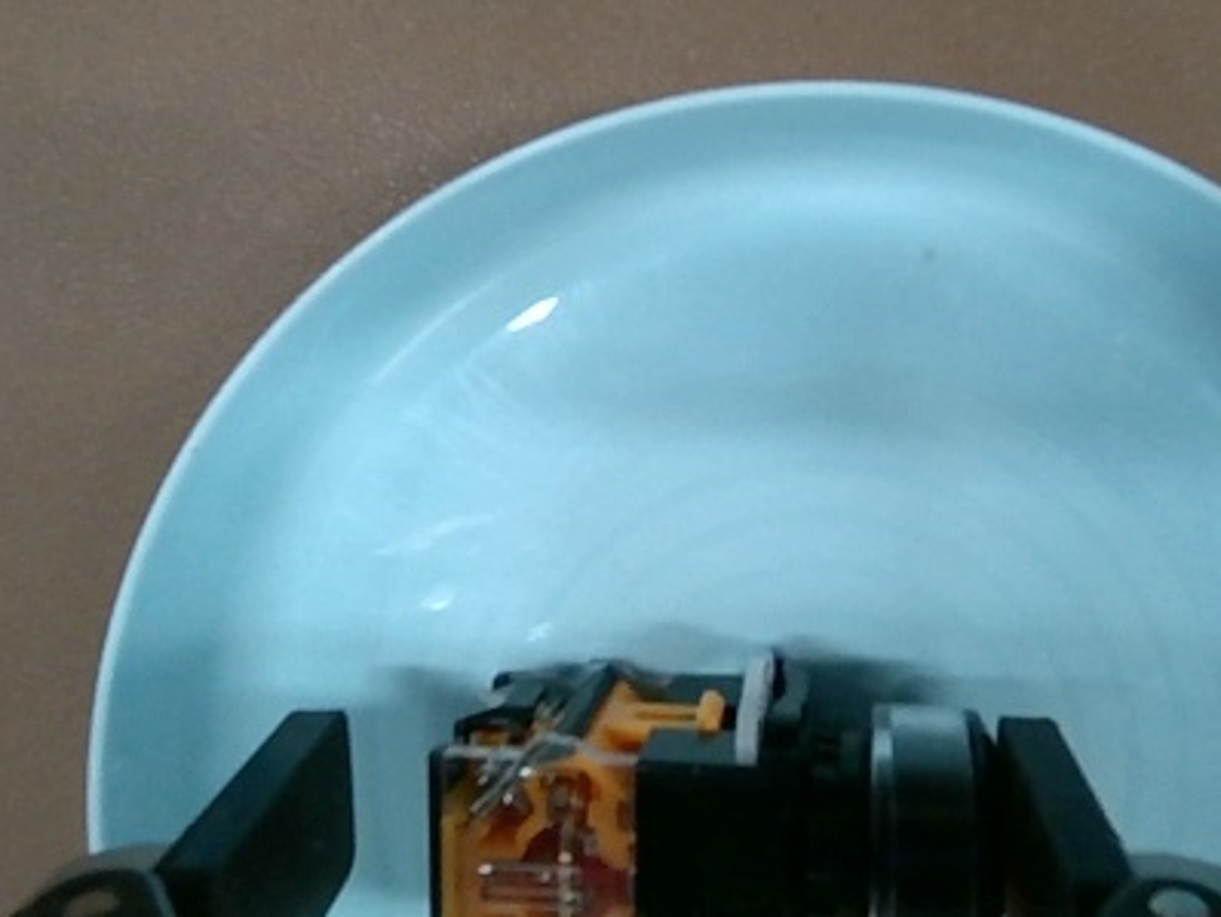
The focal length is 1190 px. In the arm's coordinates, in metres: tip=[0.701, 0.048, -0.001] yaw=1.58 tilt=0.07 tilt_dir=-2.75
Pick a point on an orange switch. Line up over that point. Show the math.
Orange switch: at (673, 851)
Going straight down, the gripper lands at: (671, 790)
Offset right in the image ≈ 0.003 m
Offset up in the image ≈ 0.006 m, ignoring height (the point only appears below the landing spot because of the viewpoint)
Image right, in the arm's axes = (cos(yaw), sin(yaw)) = (cos(1.58), sin(1.58)) = (-0.009, 1.000)
Image up, in the arm's axes = (-sin(yaw), cos(yaw)) = (-1.000, -0.009)
Move = offset right × image right + offset up × image up = 0.003 × (-0.009, 1.000) + 0.006 × (-1.000, -0.009) = (-0.006, 0.003) m
Goal = tip + move = (0.701, 0.048) + (-0.006, 0.003) = (0.695, 0.051) m
Distance to move = √((-0.006)² + 0.003²) = 0.007 m
Lined up before moving (within 0.02 m)? 0.007 < 0.02, so yes
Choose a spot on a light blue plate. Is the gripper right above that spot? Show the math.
Light blue plate: at (857, 360)
Going straight down, the gripper lands at: (671, 790)
Offset right in the image ≈ 0.026 m
Offset up in the image ≈ 0.060 m
Image right, in the arm's axes = (cos(yaw), sin(yaw)) = (cos(1.58), sin(1.58)) = (-0.009, 1.000)
Image up, in the arm's axes = (-sin(yaw), cos(yaw)) = (-1.000, -0.009)
Move = offset right × image right + offset up × image up = 0.026 × (-0.009, 1.000) + 0.060 × (-1.000, -0.009) = (-0.060, 0.025) m
Goal = tip + move = (0.701, 0.048) + (-0.060, 0.025) = (0.641, 0.073) m
Distance to move = √((-0.060)² + 0.025²) = 0.065 m
Lined up (within 0.02 m)? 0.065 ≥ 0.02, so no
